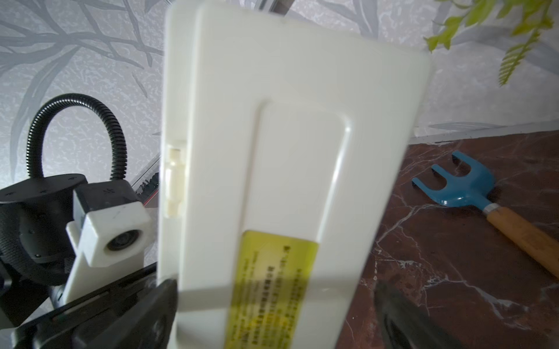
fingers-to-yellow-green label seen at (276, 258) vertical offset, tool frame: 2.4 cm up
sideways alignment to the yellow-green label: 0.1 cm right
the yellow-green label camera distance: 8.0 cm
